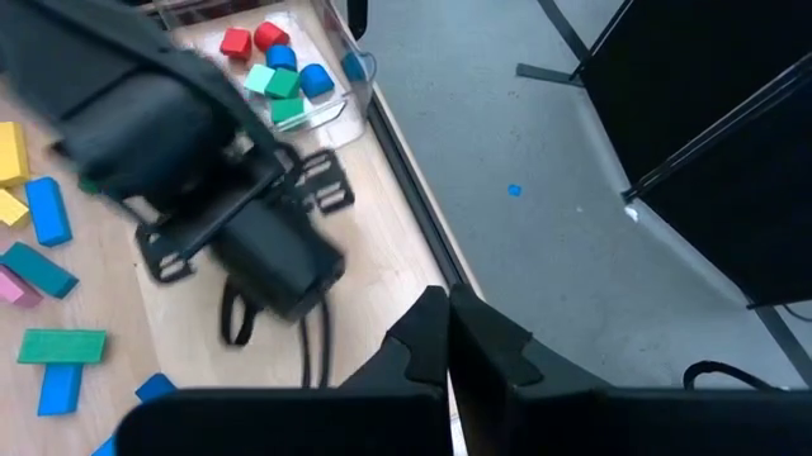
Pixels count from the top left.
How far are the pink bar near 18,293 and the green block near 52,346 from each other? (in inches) Best guess: 2.7 inches.
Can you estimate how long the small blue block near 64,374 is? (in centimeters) My estimate is 4.3 centimeters.
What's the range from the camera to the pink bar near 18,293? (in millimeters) Depth: 390 millimeters.
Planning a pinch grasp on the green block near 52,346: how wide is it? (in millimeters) The green block near 52,346: about 30 millimeters.
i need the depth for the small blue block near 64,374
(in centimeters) I'd say 38.0 centimeters.
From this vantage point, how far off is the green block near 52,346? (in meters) Around 0.371 meters.
